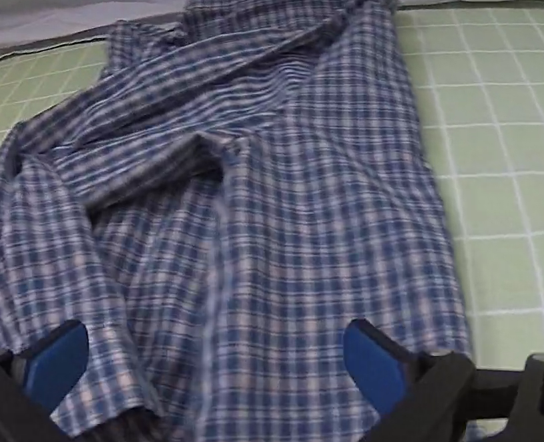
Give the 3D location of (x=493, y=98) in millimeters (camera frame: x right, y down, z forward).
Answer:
(164, -87, 331)

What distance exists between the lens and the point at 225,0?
0.428 m

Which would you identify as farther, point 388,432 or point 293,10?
point 293,10

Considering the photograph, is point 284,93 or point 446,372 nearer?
point 446,372

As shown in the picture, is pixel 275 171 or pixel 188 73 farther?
pixel 188 73

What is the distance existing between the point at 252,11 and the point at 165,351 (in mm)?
319

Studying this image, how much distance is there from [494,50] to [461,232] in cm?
19.9

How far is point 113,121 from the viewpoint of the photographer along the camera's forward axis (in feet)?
1.113

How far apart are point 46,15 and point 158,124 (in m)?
0.323

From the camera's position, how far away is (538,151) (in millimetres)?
291

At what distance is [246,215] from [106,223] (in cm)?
9.0

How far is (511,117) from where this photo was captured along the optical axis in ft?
1.035

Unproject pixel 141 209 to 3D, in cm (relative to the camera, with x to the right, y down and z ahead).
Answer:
(-7.5, -0.7, 28.0)

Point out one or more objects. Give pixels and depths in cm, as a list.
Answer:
- shirt (242, 193): 25.3 cm

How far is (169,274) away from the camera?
0.247 meters

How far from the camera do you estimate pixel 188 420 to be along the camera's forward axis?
0.676ft

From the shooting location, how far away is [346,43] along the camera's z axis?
34.5cm

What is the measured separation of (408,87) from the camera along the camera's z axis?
12.59 inches
